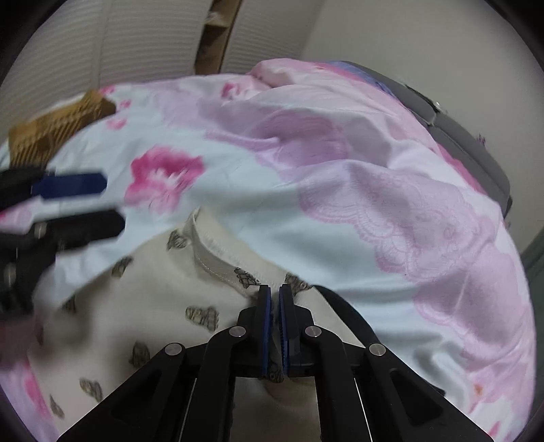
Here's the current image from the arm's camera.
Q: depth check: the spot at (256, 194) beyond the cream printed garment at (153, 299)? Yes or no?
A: Yes
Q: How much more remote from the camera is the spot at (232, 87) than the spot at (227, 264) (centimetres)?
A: About 25.0 cm
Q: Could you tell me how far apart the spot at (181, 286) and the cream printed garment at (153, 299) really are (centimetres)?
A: About 2.3 cm
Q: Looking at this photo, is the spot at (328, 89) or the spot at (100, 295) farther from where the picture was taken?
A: The spot at (328, 89)
